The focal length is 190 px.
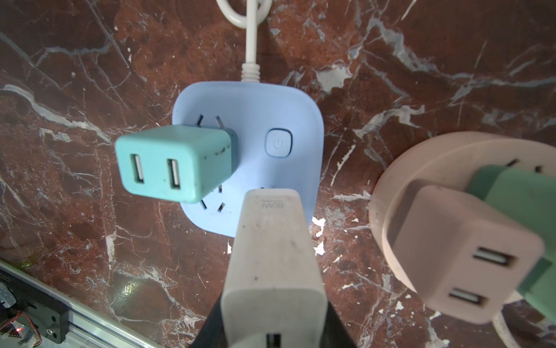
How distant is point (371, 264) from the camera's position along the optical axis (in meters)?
0.162

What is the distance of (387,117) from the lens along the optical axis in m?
0.129

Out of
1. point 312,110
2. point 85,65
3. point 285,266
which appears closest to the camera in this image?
point 285,266

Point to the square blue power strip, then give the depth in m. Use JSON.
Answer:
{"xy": [256, 114], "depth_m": 0.113}

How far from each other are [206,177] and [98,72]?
0.155 m

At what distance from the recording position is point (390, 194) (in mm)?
119

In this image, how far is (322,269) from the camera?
172mm

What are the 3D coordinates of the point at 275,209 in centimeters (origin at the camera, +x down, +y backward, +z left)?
(1.4, -8.8, -0.2)

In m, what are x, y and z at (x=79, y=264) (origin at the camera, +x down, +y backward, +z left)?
(0.100, -0.236, 0.231)

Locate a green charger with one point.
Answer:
(524, 193)

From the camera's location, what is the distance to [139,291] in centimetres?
22.9

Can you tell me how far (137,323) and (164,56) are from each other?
293mm

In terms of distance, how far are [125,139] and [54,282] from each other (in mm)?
323

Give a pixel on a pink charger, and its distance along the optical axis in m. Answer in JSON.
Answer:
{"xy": [451, 249], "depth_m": 0.072}

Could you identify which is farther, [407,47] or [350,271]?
[350,271]

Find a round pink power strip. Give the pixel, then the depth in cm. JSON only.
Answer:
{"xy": [399, 169], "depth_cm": 12.2}

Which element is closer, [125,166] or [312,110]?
[125,166]

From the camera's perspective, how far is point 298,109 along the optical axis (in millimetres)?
109

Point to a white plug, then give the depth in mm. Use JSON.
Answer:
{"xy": [272, 255], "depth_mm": 64}

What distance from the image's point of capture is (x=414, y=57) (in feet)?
0.385

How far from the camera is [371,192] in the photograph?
0.145 m

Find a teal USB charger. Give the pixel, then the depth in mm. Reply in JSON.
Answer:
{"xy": [175, 162], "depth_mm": 81}

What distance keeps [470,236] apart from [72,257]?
1.176 feet
